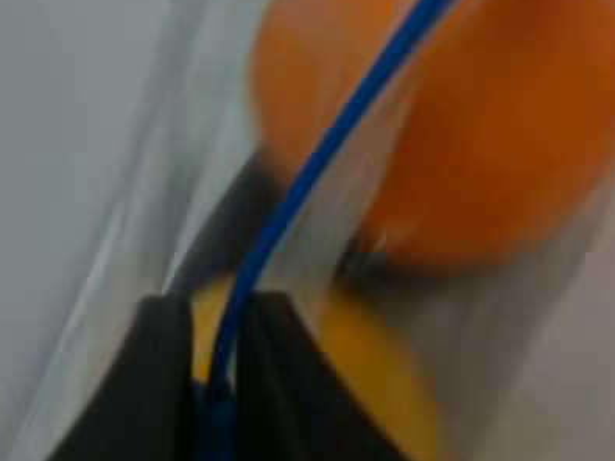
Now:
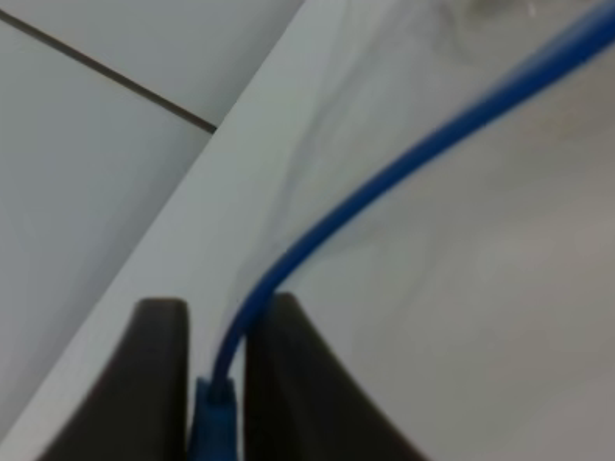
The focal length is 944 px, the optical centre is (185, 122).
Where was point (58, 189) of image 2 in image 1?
out of view
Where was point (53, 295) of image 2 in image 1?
out of view
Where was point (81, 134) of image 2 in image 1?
out of view
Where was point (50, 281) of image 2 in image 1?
out of view
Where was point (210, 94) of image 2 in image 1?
out of view
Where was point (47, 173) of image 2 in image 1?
out of view
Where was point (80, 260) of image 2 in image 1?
out of view
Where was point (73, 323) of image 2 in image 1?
out of view
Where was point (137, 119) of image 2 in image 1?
out of view
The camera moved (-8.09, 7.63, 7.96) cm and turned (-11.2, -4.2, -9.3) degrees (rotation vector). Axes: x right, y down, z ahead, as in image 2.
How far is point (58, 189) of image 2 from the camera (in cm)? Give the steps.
In image 1: out of view, so can't triangulate
Depth by eye: about 29.5 cm
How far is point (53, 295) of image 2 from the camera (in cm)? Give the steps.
In image 1: out of view, so can't triangulate
Depth by eye: about 28.9 cm
